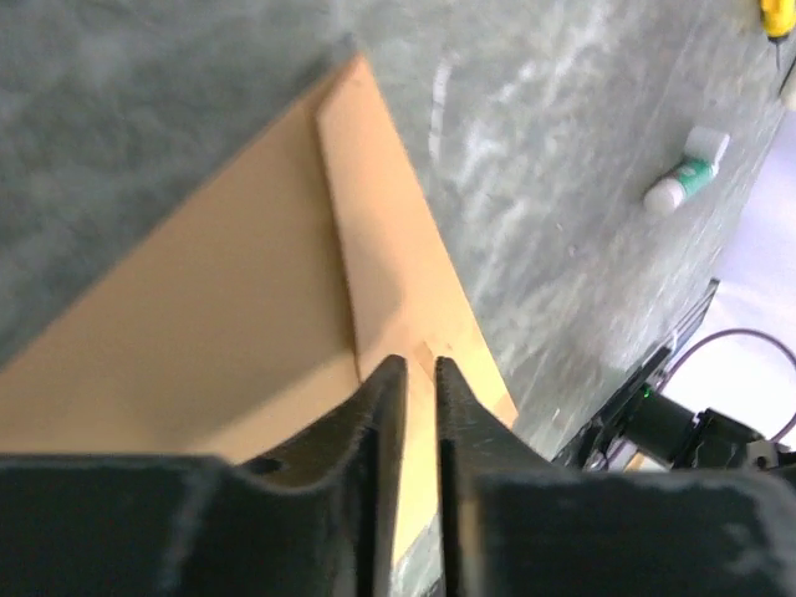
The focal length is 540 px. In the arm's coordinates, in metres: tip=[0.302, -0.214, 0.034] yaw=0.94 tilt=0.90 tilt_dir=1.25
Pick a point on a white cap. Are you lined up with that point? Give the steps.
White cap: at (664, 198)
Going straight down, the gripper lands at: (375, 338)
Error right in the picture ~ 0.226 m
Error up in the picture ~ -0.036 m (as if seen from straight overhead; perspective puts the point's pixel above the landing spot)
Picture right, in the arm's axes = (cos(yaw), sin(yaw)) = (cos(0.94), sin(0.94)) = (0.590, 0.808)
Picture up, in the arm's axes = (-sin(yaw), cos(yaw)) = (-0.808, 0.590)
Move = error right * picture right + error up * picture up = 0.226 * (0.590, 0.808) + (-0.036) * (-0.808, 0.590) = (0.162, 0.161) m
New position = tip + move = (0.302, -0.214) + (0.162, 0.161) = (0.464, -0.053) m
Distance to move = sqrt(0.162**2 + 0.161**2) = 0.228 m
Lined up (within 0.02 m)? 0.228 >= 0.02, so no
